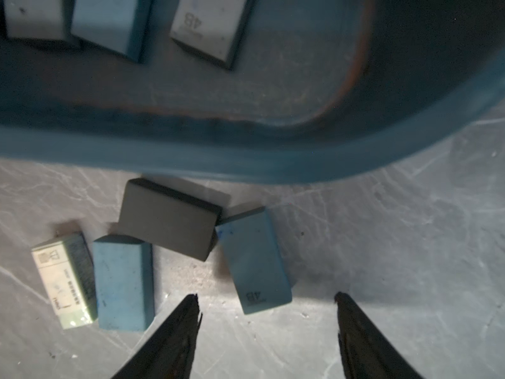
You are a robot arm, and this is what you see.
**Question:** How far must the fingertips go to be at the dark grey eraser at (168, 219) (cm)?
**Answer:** 5.9 cm

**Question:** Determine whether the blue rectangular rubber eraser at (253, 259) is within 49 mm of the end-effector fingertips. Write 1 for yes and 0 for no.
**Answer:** 1

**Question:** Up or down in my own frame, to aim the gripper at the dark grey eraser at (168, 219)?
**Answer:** up

